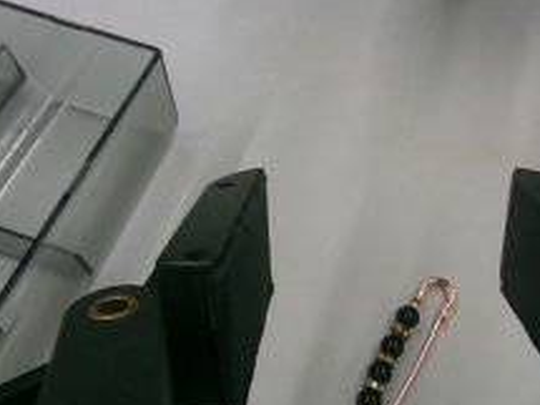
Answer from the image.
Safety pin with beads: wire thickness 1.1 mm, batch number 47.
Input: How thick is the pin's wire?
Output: The pin's wire is 1.1 mm thick.
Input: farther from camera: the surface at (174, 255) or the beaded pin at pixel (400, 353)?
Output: beaded pin at pixel (400, 353)
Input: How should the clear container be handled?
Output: Gently, by its sides, without squeezing hard.
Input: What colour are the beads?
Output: The larger beads are black, with gold-toned spacers between them.
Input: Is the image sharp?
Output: No, the image is rather soft and a little grainy.
